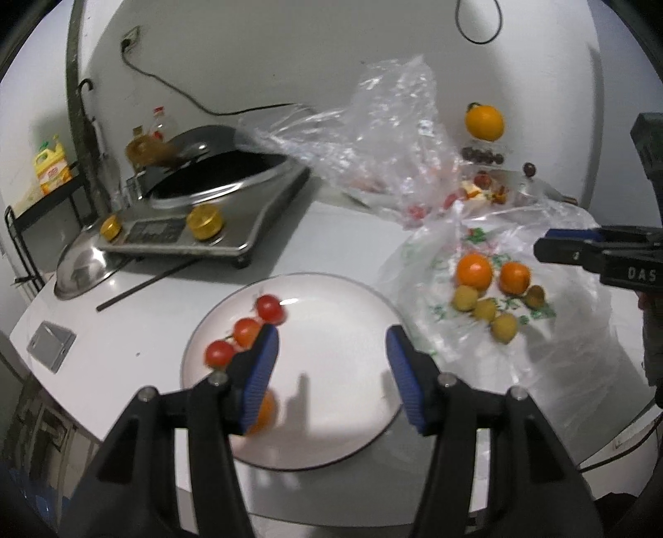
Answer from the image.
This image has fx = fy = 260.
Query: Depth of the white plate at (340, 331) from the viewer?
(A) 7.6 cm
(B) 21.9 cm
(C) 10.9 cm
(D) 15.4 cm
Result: B
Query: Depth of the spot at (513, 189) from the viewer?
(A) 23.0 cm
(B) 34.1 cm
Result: B
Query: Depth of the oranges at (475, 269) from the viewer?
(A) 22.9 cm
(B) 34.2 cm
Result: A
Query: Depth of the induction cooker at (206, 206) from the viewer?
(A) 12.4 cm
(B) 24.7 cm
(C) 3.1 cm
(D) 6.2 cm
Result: B
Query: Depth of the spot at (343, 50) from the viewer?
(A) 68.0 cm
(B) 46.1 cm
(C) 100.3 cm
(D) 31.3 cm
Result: B
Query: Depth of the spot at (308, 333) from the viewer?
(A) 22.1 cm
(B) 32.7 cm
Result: A
